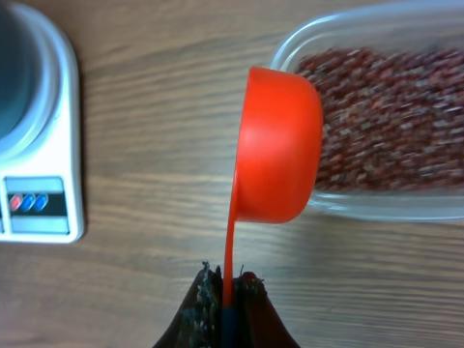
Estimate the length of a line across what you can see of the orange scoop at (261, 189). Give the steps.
Real size ≈ 2.7 cm
Edge pixels: (233, 186), (309, 195)
Apparent size = sqrt((309 - 233)^2 + (195 - 186)^2) = 77 px
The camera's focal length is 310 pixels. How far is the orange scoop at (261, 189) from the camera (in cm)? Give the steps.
Distance from the camera = focal length * real size / apparent size = 310 * 2.7 / 77 = 10.9 cm
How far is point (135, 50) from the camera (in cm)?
28.5
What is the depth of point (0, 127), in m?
0.241
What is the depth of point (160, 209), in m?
0.280
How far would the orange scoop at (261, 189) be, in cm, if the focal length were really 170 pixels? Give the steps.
Distance from the camera = focal length * real size / apparent size = 170 * 2.7 / 77 = 6.0 cm
